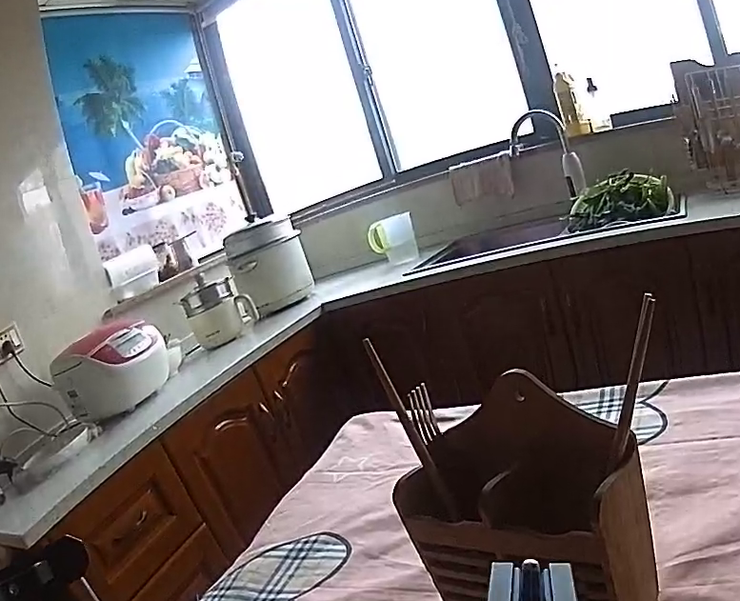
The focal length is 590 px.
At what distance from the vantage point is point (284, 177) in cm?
269.3

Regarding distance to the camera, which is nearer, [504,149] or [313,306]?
[313,306]

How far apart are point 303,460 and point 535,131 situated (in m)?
1.310

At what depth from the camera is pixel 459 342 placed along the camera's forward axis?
64.70 inches

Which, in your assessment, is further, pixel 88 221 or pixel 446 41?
pixel 446 41

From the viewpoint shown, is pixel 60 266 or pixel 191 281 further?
pixel 191 281

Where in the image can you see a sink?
(538, 235)

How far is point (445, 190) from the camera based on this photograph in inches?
83.42

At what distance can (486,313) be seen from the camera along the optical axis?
1.574 meters

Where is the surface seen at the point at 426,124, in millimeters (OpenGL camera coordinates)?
(195, 719, -2315)

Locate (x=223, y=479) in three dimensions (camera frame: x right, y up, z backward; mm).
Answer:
(-375, -415, -1370)

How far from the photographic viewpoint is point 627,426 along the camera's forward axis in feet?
1.002

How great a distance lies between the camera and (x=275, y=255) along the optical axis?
6.410ft

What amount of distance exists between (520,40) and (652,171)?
2.391 feet

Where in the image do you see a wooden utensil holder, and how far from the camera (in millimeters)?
(538, 526), 321 millimeters

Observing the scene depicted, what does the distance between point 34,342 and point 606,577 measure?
5.671ft

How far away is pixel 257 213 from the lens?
274.0 cm

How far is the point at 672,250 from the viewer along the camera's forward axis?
128.0cm

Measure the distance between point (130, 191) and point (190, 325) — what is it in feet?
2.178
